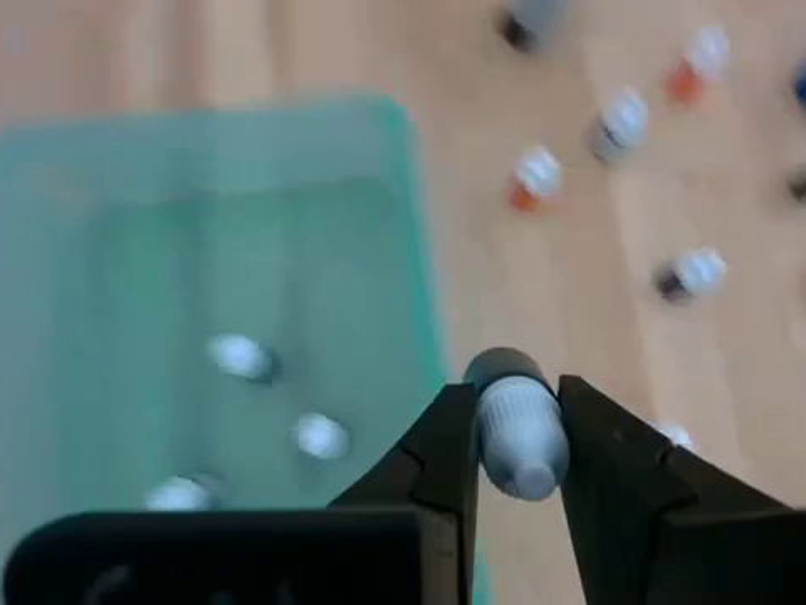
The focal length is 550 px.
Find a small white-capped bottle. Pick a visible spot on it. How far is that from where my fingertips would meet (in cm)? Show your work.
Where the fingertips would meet: pixel (515, 397), depth ≈ 10.9 cm
Small white-capped bottle: pixel (692, 276), depth ≈ 29.5 cm
Ahead = object depth − fingertip depth = 29.5 − 10.9 = 18.6 cm
Right of the fingertips ≈ 11.5 cm
Down from the fingertips ≈ -3.4 cm
Distance = √(ahead² + right² + down²) = √(18.6² + 11.5² + (-3.4)²) = 22.1 cm
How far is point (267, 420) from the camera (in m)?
0.281
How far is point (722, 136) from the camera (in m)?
0.355
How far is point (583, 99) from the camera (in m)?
0.348
